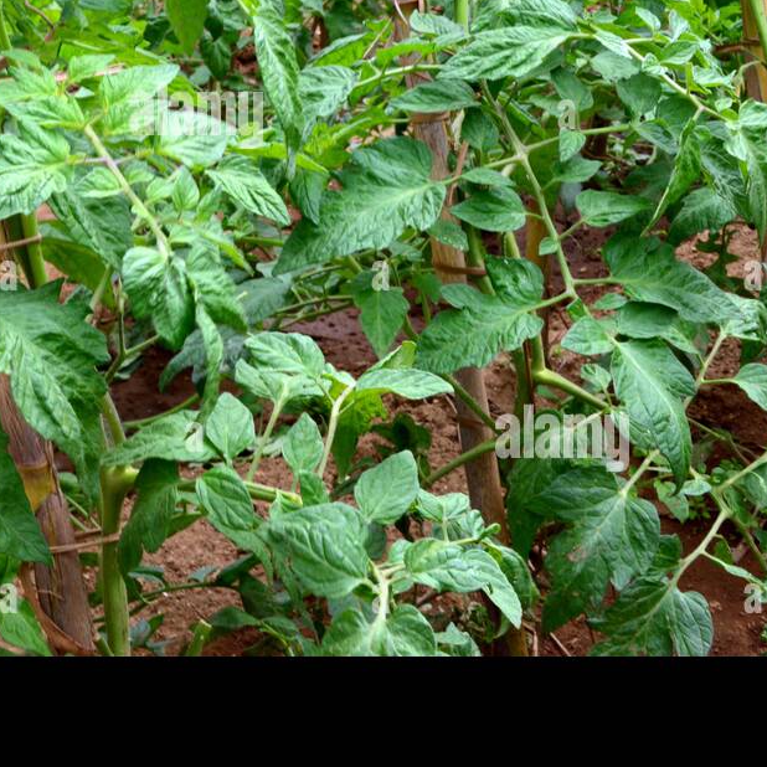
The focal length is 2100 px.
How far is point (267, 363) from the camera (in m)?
1.027
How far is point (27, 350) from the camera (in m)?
0.964
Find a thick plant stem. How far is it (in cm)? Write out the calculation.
Location: (113, 561)
Endpoints: (113, 467), (114, 654)
Apparent size = sqrt((114 - 113)^2 + (654 - 467)^2) = 187 px
Real size: about 9.6 cm
Depth = focal length * real size / apparent size = 2100 * 9.6 / 187 = 107.8 cm
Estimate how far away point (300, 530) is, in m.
0.940
